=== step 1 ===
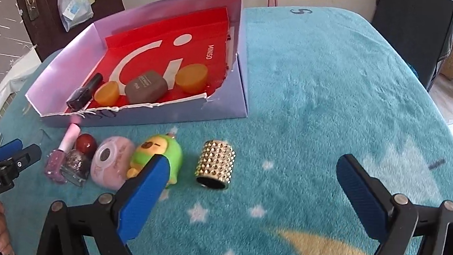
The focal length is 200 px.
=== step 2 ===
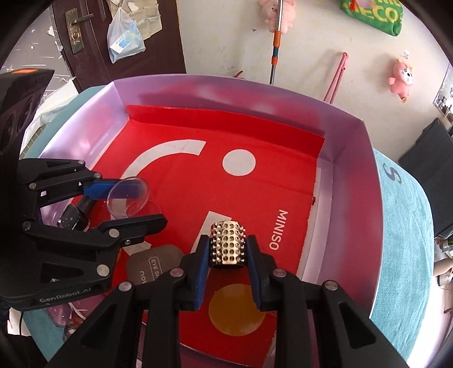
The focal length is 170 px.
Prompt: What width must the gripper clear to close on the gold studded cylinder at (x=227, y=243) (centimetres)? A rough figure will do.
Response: 2

